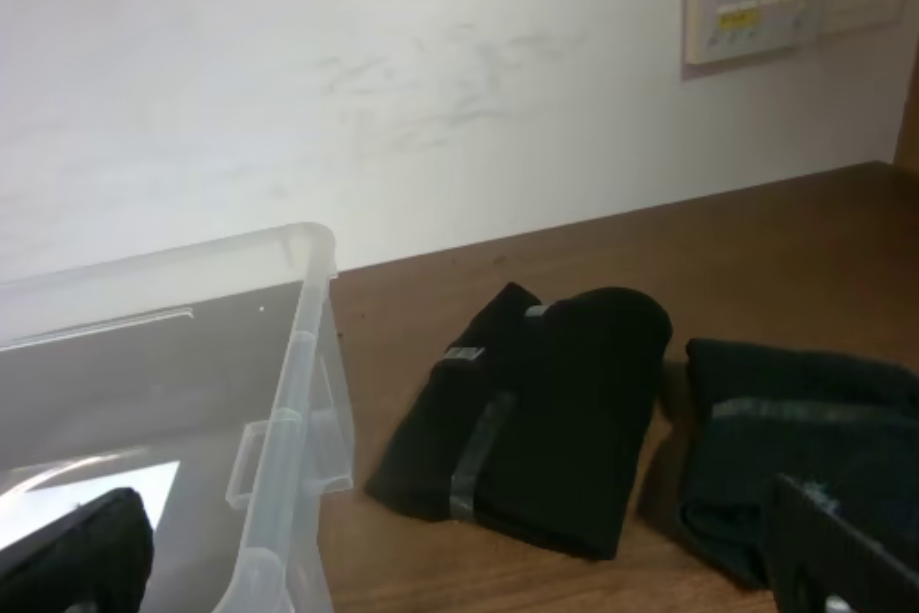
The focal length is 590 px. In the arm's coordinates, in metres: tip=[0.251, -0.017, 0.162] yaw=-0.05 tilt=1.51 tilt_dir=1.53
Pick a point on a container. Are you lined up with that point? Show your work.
Container: at (137, 371)
Where the gripper would land if it went straight down: below the image
Error right in the image ≈ -0.215 m
Error up in the image ≈ 0.250 m
Image right, in the arm's axes = (cos(yaw), sin(yaw)) = (cos(-0.05), sin(-0.05)) = (0.999, -0.050)
Image up, in the arm's axes = (-sin(yaw), cos(yaw)) = (0.050, 0.999)
Move = error right × image right + error up × image up = -0.215 × (0.999, -0.050) + 0.250 × (0.050, 0.999) = (-0.202, 0.261) m
Target = tip + move = (0.251, -0.017) + (-0.202, 0.261) = (0.049, 0.244) m
Length of the move = √((-0.202)² + 0.261²) = 0.330 m
Lined up (within 0.02 m)? 0.330 ≥ 0.02, so no
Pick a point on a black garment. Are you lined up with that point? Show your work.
Black garment: at (570, 371)
Where the gripper would land if it went straight down: below the image
Error right in the image ≈ 0.058 m
Error up in the image ≈ 0.210 m
Image right, in the arm's axes = (cos(yaw), sin(yaw)) = (cos(-0.05), sin(-0.05)) = (0.999, -0.050)
Image up, in the arm's axes = (-sin(yaw), cos(yaw)) = (0.050, 0.999)
Move = error right × image right + error up × image up = 0.058 × (0.999, -0.050) + 0.210 × (0.050, 0.999) = (0.068, 0.207) m
Target = tip + move = (0.251, -0.017) + (0.068, 0.207) = (0.319, 0.190) m
Length of the move = √(0.068² + 0.207²) = 0.218 m
Lined up (within 0.02 m)? 0.218 ≥ 0.02, so no
